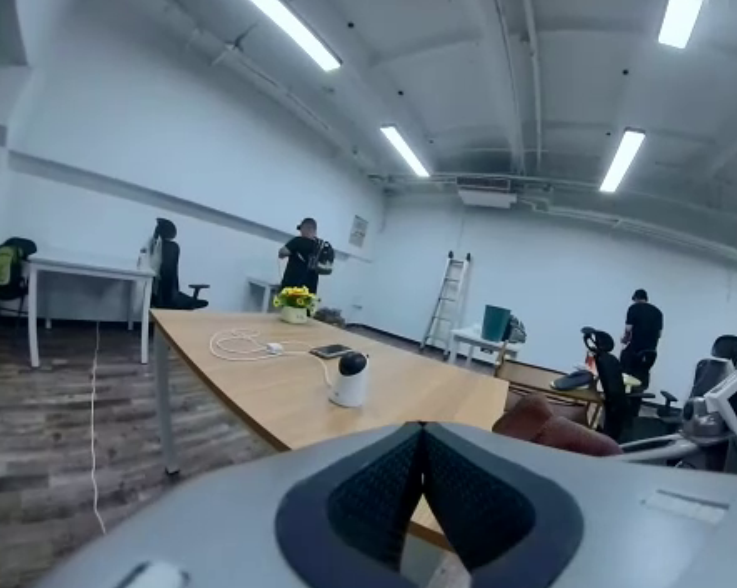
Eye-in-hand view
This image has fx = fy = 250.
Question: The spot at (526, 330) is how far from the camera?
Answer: Looks like 349.6 centimetres.

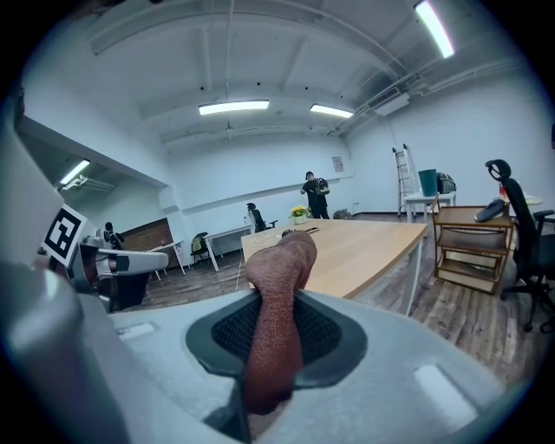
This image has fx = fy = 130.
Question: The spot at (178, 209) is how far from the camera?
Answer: Looks like 269.5 centimetres.

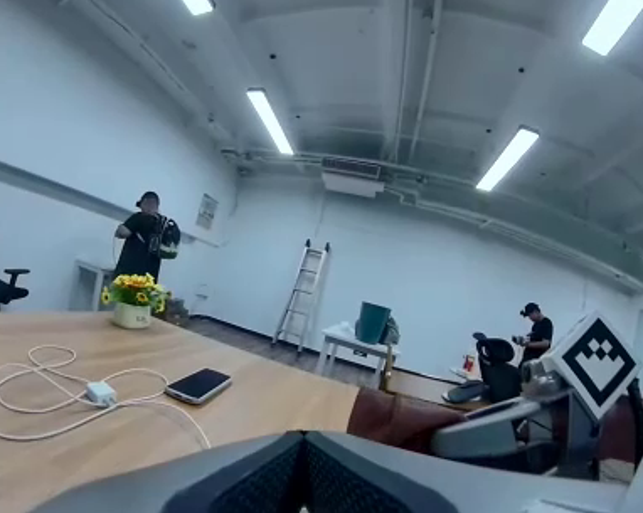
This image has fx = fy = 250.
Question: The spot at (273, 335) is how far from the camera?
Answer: Looks like 404.5 centimetres.

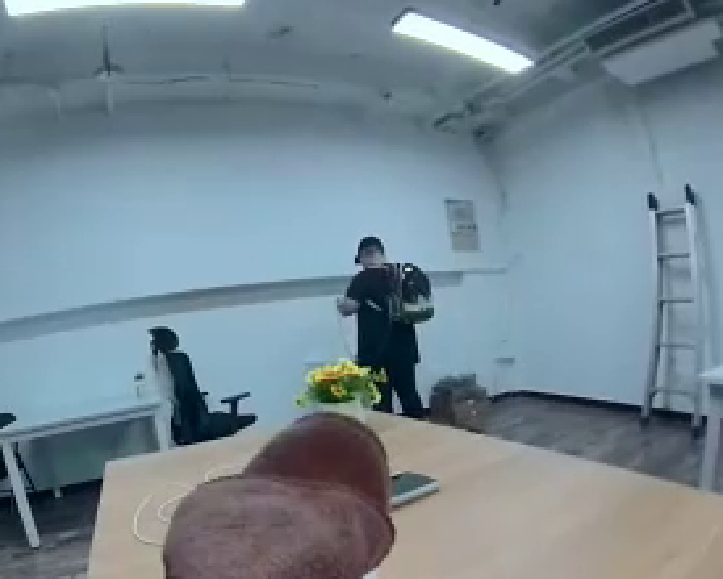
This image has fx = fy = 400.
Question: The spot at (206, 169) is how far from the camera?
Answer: Looks like 311.7 centimetres.

